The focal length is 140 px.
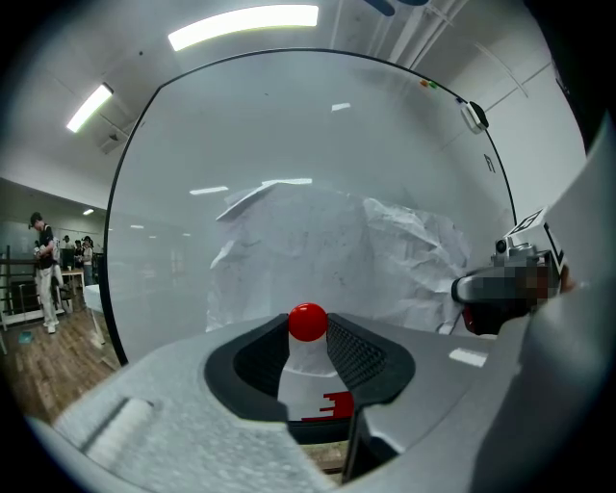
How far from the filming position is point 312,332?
0.317 ft

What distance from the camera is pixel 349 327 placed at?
2.98 inches

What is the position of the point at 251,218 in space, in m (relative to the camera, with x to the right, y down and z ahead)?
(-0.072, -0.034, 0.176)

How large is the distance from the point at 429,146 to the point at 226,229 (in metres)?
0.40

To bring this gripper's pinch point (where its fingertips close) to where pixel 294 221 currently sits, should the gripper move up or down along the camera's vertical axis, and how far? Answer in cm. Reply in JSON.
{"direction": "up", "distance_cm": 8.3}

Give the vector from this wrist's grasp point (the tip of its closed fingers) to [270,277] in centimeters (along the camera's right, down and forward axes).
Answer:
(-5.6, -1.1, 7.0)

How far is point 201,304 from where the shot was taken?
179 mm

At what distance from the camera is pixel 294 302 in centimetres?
17.4

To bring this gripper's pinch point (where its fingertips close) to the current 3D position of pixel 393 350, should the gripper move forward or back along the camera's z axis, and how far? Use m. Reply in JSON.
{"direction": "back", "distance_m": 0.063}

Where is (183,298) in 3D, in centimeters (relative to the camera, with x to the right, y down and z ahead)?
(-19.7, 8.5, 17.9)

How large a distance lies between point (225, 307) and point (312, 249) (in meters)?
0.14

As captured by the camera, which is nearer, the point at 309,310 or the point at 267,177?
the point at 309,310

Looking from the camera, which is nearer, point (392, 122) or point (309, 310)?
point (309, 310)

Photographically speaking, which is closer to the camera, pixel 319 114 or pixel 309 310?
pixel 309 310

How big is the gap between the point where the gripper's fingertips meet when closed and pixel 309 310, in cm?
1.5

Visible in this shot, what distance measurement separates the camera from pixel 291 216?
0.595ft

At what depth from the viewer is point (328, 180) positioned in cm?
19.3

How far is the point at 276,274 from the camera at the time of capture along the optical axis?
181mm

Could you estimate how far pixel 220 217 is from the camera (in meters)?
0.18

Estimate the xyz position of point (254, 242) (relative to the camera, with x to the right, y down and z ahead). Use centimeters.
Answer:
(-6.9, -0.4, 18.0)

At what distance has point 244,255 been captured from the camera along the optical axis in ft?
0.59

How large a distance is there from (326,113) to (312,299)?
0.991 feet

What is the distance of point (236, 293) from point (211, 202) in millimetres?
136

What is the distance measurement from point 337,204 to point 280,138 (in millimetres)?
142

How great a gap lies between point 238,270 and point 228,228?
0.188 feet
